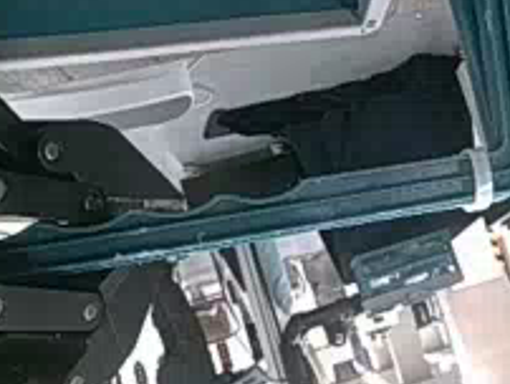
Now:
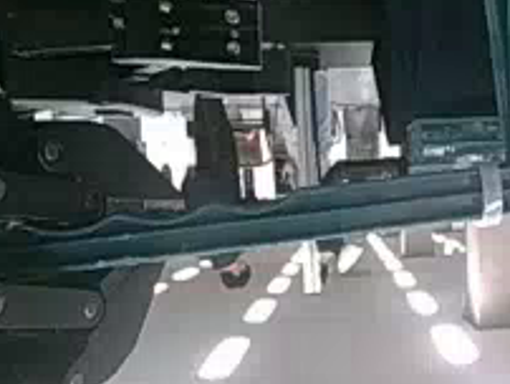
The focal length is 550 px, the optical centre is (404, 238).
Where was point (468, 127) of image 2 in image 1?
[405, 250]
